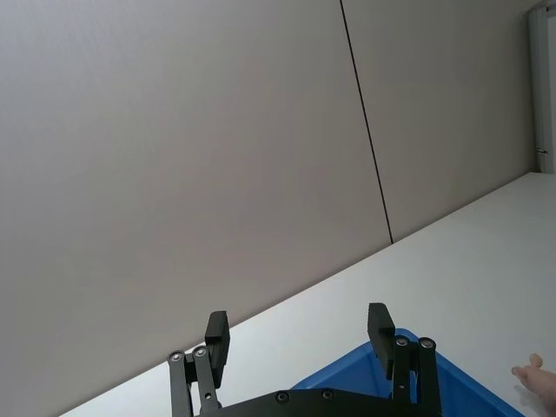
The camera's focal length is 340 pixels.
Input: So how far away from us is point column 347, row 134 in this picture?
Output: Roughly 601 mm
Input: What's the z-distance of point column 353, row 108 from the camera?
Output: Roughly 597 mm
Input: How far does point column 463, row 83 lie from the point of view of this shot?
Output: Roughly 679 mm
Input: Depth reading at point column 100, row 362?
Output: Roughly 501 mm
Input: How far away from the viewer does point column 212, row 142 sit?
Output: Roughly 514 mm
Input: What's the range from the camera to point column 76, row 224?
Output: Roughly 461 mm
